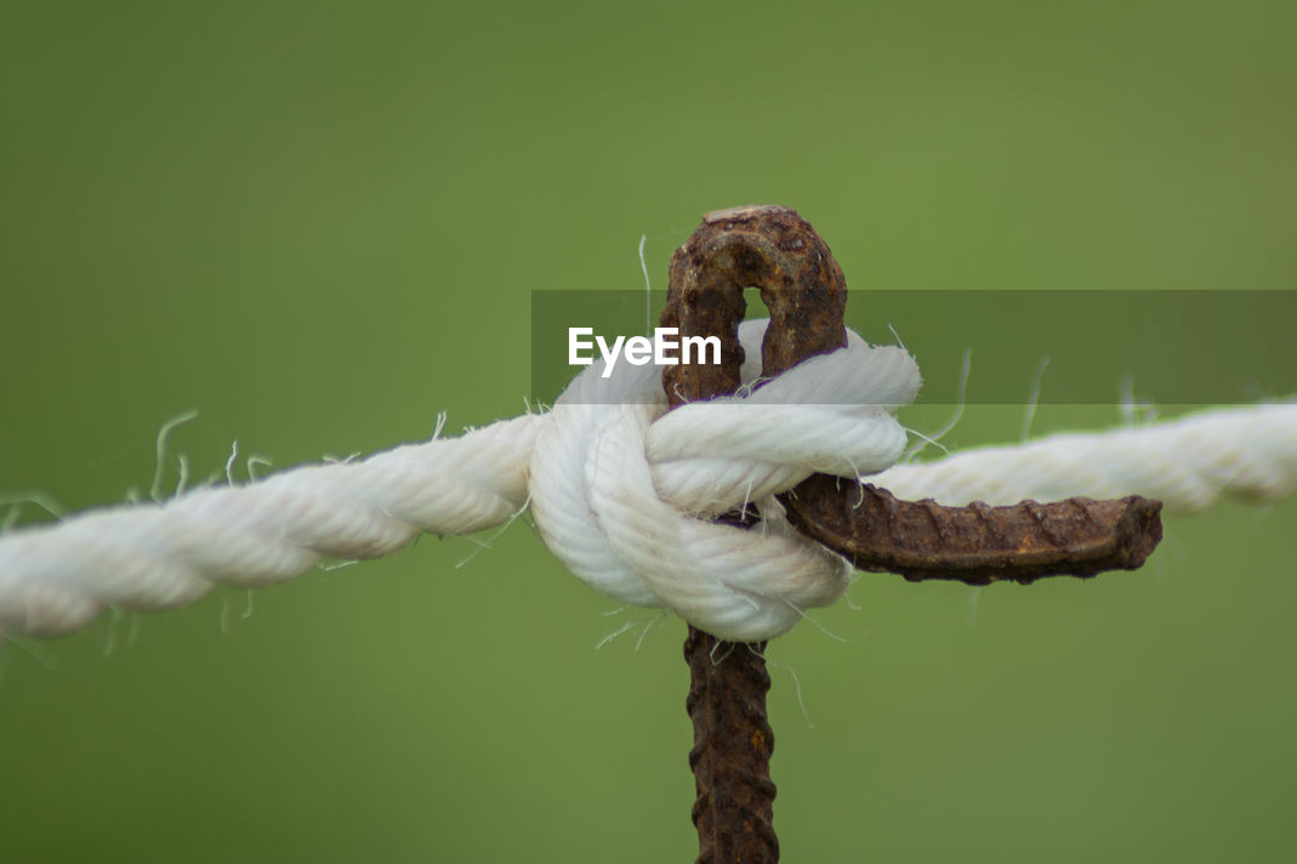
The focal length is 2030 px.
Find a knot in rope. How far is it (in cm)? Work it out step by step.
Pixel: (709, 470)
Edge pixels: (544, 538), (914, 398)
Size in pixels = √((914 − 544)² + (538 − 398)²) = 396 px
Actual size ≈ 4.5 cm
Distance from the camera = focal length × actual size ÷ size in pixels = 2030 × 4.5 ÷ 396 = 23.1 cm
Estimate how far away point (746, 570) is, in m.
0.233
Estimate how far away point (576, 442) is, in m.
0.237
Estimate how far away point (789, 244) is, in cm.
21.8
